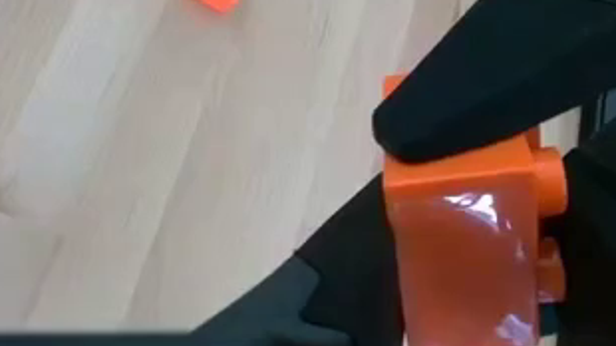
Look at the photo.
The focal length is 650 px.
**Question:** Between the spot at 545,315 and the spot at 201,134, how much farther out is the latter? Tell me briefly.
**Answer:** Close to 13.4 inches.

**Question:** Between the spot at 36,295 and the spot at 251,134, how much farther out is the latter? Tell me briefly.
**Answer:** Close to 3.0 inches.

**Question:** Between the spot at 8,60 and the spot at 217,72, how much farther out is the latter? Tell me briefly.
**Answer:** Close to 2.5 inches.

